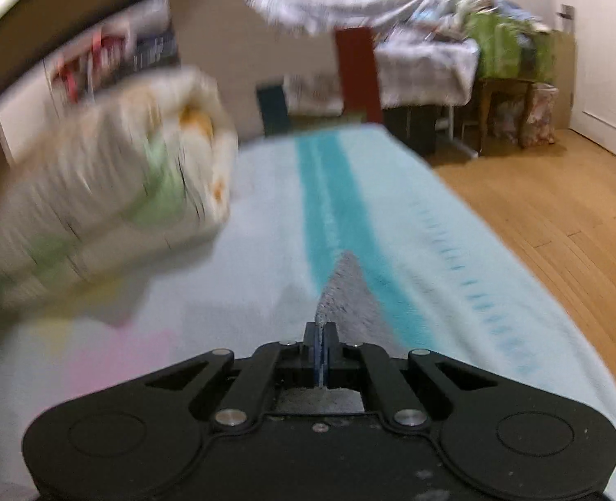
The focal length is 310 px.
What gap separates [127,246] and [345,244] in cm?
32.1

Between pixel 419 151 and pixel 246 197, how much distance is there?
105.0cm

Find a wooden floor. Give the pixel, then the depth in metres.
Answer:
(540, 208), 0.928 metres

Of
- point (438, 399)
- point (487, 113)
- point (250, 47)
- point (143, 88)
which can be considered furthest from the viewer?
point (487, 113)

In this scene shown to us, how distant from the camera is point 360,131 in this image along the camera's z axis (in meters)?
0.76

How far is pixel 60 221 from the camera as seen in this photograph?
332 mm

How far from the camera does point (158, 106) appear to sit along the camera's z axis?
0.41m

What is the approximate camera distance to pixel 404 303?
0.33 metres

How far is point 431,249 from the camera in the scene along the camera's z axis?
1.260 feet

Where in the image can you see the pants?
[347,290]

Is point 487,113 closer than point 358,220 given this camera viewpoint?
No

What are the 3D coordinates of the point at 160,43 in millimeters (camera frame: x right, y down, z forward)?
(-611, -845, 939)

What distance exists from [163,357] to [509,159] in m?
1.60

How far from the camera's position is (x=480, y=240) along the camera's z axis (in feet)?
1.24

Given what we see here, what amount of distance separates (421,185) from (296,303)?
319 mm

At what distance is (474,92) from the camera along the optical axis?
114.1 centimetres

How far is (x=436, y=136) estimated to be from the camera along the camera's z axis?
4.613 feet

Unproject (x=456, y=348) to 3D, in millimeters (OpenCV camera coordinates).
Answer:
(147, 97, 269)

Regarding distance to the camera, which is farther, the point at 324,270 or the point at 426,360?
the point at 324,270
